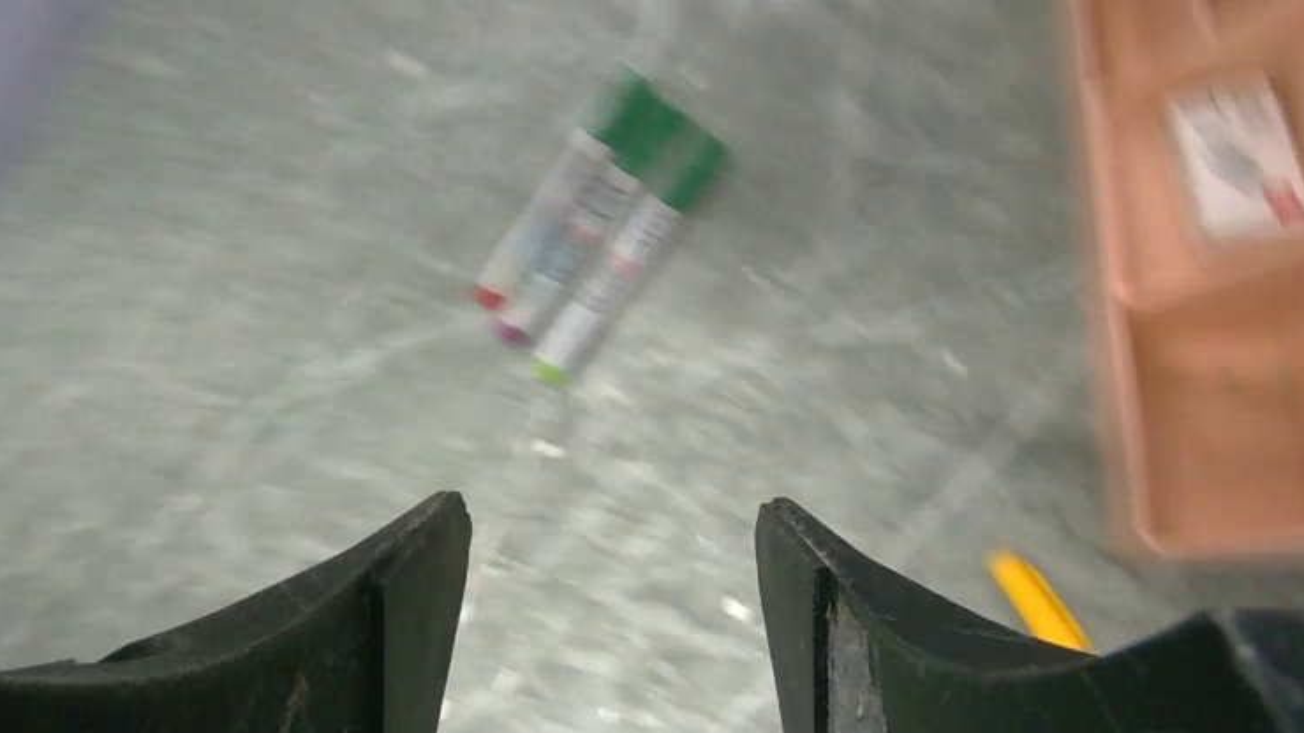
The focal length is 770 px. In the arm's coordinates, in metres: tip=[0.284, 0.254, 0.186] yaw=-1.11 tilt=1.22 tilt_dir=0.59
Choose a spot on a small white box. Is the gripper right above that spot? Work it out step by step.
Small white box: at (1243, 171)
Where the gripper would land: (770, 602)
Gap right in the picture: about 0.173 m
Gap up in the picture: about 0.130 m
Picture right, in the arm's axes = (cos(yaw), sin(yaw)) = (cos(-1.11), sin(-1.11)) = (0.445, -0.896)
Picture up, in the arm's axes = (-sin(yaw), cos(yaw)) = (0.896, 0.445)
Move = gap right * picture right + gap up * picture up = 0.173 * (0.445, -0.896) + 0.130 * (0.896, 0.445) = (0.193, -0.097) m
Goal = tip + move = (0.284, 0.254) + (0.193, -0.097) = (0.477, 0.157) m
Distance to move = sqrt(0.193^2 + (-0.097)^2) = 0.216 m
Lined up (within 0.02 m)? 0.216 >= 0.02, so no
